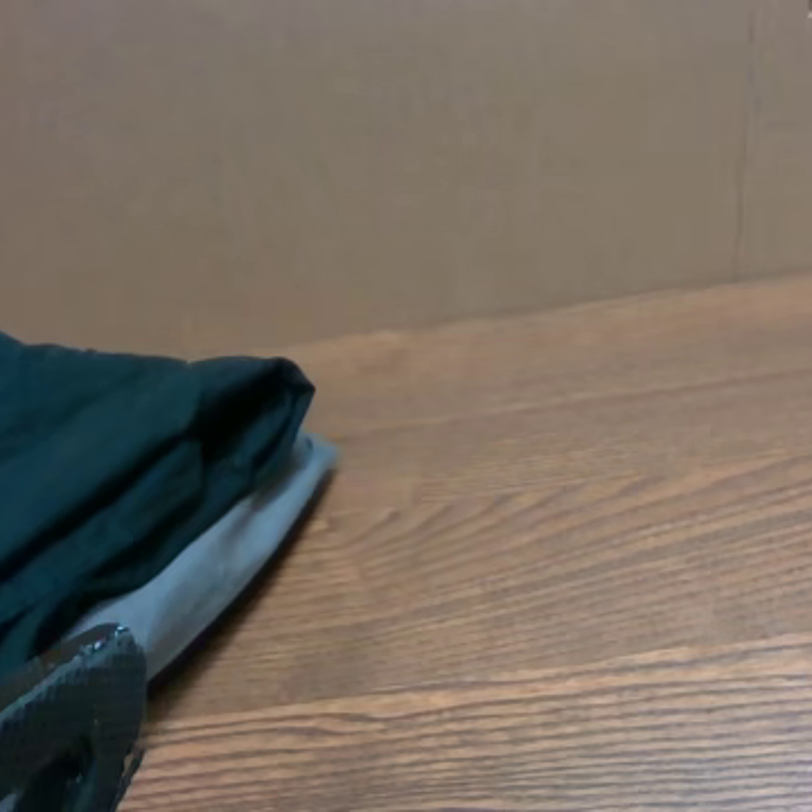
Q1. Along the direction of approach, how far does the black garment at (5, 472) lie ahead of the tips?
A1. About 18.5 cm

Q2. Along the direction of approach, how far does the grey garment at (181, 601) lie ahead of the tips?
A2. About 15.7 cm

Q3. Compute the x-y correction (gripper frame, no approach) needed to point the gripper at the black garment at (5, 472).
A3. Left by 20.2 cm, down by 8.3 cm

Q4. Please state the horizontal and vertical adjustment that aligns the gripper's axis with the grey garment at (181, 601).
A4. Left by 12.6 cm, down by 12.5 cm

